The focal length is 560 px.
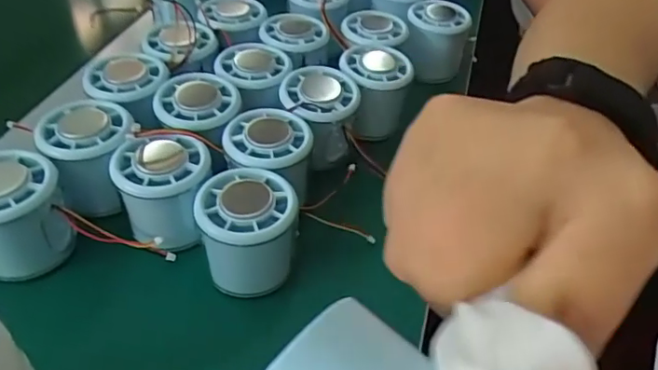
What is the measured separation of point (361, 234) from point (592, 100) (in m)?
0.191

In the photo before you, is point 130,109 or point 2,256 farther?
point 130,109

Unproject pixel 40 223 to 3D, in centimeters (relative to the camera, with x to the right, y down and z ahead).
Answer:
(-16.4, 2.2, 32.1)

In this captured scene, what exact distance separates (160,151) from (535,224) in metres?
0.268

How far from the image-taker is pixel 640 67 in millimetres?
290

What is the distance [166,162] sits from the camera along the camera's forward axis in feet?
1.160

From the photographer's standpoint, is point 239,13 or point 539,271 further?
point 239,13

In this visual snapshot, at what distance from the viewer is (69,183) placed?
0.353 m

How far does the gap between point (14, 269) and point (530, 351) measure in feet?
1.052

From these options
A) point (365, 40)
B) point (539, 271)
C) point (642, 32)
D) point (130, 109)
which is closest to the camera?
point (539, 271)

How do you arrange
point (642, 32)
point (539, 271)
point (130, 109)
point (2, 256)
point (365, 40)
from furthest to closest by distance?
point (365, 40) → point (130, 109) → point (2, 256) → point (642, 32) → point (539, 271)

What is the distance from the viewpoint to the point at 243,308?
13.70 inches

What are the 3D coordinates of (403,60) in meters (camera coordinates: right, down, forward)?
(0.059, -0.100, 0.441)

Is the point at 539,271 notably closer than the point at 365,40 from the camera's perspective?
Yes

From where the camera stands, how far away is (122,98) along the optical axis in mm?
384

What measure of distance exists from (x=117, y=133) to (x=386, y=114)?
0.195 metres

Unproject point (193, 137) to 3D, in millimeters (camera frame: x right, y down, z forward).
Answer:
(-85, -30, 353)

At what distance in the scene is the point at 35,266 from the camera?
0.334 meters

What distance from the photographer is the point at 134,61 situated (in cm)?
41.7

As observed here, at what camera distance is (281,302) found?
34.9cm

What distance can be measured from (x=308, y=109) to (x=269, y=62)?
68 mm

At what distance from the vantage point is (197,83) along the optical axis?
39.3cm

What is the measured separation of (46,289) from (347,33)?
0.299m
